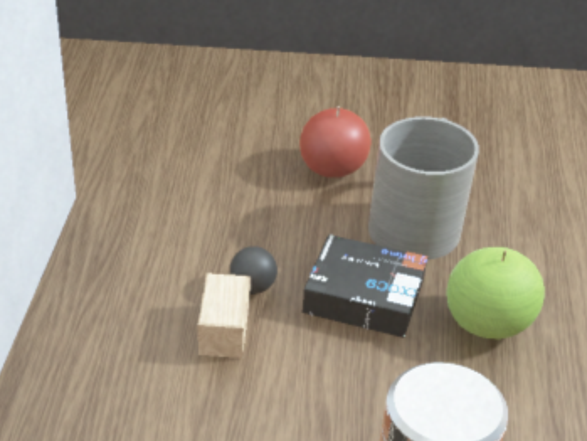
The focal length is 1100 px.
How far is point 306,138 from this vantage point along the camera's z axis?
1021 mm

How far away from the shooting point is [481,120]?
113.1 cm

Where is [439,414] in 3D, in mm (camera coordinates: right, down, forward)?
(90, 120, 687)

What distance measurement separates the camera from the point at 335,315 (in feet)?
2.942

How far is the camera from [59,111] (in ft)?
3.044

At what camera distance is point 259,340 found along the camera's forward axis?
88.0 centimetres

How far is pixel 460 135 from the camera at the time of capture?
3.151 ft

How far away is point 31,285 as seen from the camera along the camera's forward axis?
0.896 m

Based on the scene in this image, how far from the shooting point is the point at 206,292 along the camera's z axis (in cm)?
86.7

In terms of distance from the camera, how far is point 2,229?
2.650 ft
